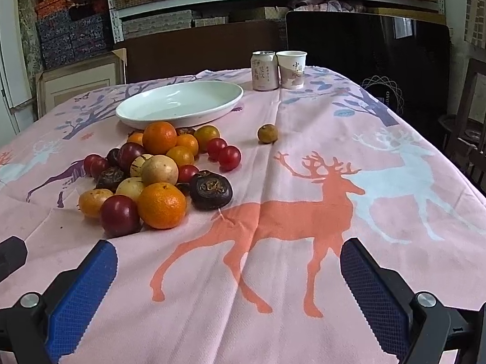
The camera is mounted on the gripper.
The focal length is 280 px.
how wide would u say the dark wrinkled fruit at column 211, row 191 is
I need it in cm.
4.1 centimetres
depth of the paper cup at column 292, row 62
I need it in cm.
58.9 centimetres
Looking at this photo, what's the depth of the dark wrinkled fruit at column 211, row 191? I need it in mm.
276 millimetres
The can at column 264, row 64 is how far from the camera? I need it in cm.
60.6 centimetres
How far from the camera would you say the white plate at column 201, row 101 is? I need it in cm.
58.8 centimetres
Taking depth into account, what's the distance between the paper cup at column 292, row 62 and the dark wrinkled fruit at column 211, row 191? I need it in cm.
43.3 centimetres
